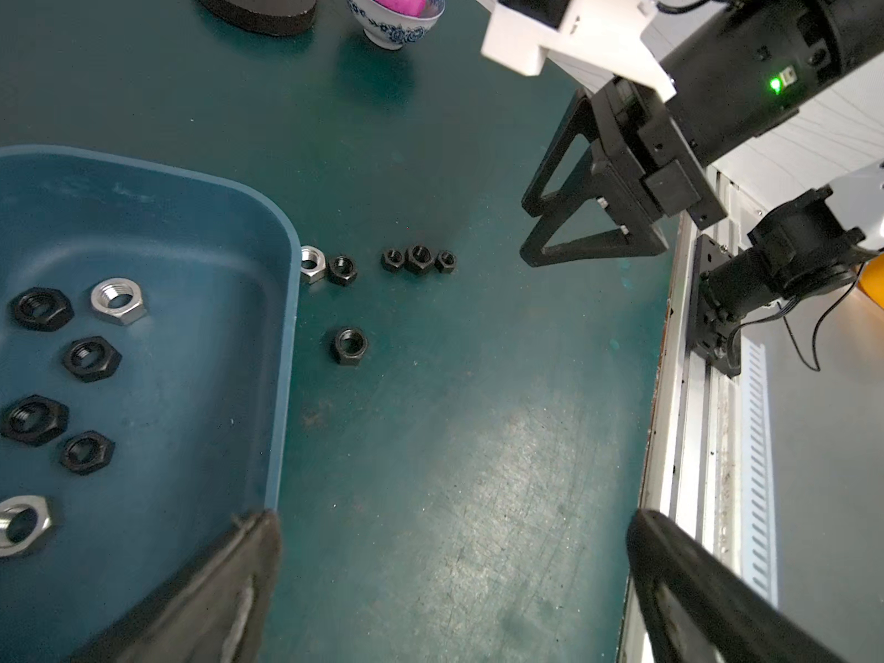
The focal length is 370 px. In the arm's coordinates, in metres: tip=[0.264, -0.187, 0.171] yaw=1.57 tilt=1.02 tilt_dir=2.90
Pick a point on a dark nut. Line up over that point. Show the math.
Dark nut: at (42, 309)
Going straight down, the gripper lands at: (359, 538)
Offset right in the image ≈ -0.190 m
Offset up in the image ≈ 0.106 m
Image right, in the arm's axes = (cos(yaw), sin(yaw)) = (cos(1.57), sin(1.57)) = (0.001, 1.000)
Image up, in the arm's axes = (-sin(yaw), cos(yaw)) = (-1.000, 0.001)
Move = offset right × image right + offset up × image up = -0.190 × (0.001, 1.000) + 0.106 × (-1.000, 0.001) = (-0.106, -0.190) m
Goal = tip + move = (0.264, -0.187) + (-0.106, -0.190) = (0.158, -0.377) m
Distance to move = √((-0.106)² + (-0.190)²) = 0.218 m
Already lined up (within 0.02 m)? 0.218 ≥ 0.02, so no
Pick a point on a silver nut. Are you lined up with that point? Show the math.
Silver nut: at (119, 305)
Going straight down, the gripper lands at: (359, 538)
Offset right in the image ≈ -0.159 m
Offset up in the image ≈ 0.117 m
Image right, in the arm's axes = (cos(yaw), sin(yaw)) = (cos(1.57), sin(1.57)) = (0.001, 1.000)
Image up, in the arm's axes = (-sin(yaw), cos(yaw)) = (-1.000, 0.001)
Move = offset right × image right + offset up × image up = -0.159 × (0.001, 1.000) + 0.117 × (-1.000, 0.001) = (-0.117, -0.159) m
Goal = tip + move = (0.264, -0.187) + (-0.117, -0.159) = (0.147, -0.346) m
Distance to move = √((-0.117)² + (-0.159)²) = 0.197 m
Lined up (within 0.02 m)? 0.197 ≥ 0.02, so no
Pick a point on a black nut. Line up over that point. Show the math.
Black nut: at (35, 420)
Going straight down, the gripper lands at: (359, 538)
Offset right in the image ≈ -0.170 m
Offset up in the image ≈ 0.049 m
Image right, in the arm's axes = (cos(yaw), sin(yaw)) = (cos(1.57), sin(1.57)) = (0.001, 1.000)
Image up, in the arm's axes = (-sin(yaw), cos(yaw)) = (-1.000, 0.001)
Move = offset right × image right + offset up × image up = -0.170 × (0.001, 1.000) + 0.049 × (-1.000, 0.001) = (-0.049, -0.170) m
Goal = tip + move = (0.264, -0.187) + (-0.049, -0.170) = (0.215, -0.357) m
Distance to move = √((-0.049)² + (-0.170)²) = 0.177 m
Already lined up (within 0.02 m)? 0.177 ≥ 0.02, so no
